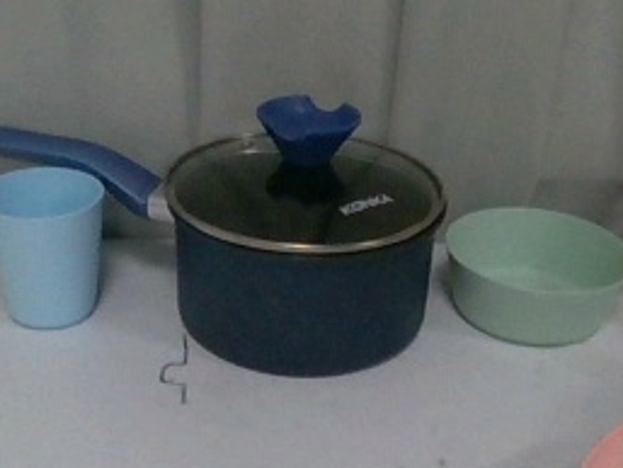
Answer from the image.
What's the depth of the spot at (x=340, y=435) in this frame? About 52.4 cm from the camera.
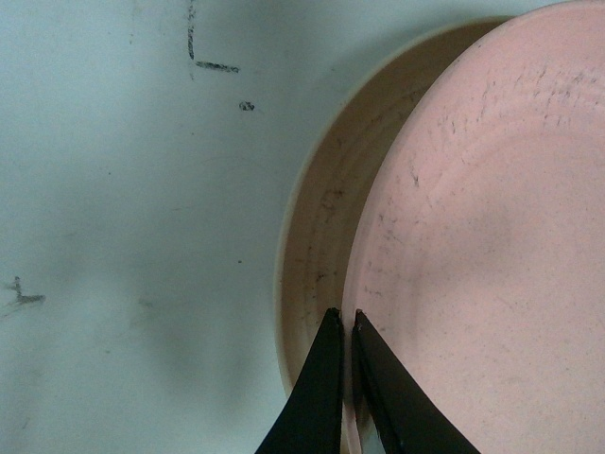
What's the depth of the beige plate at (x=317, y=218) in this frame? About 14.2 cm from the camera.
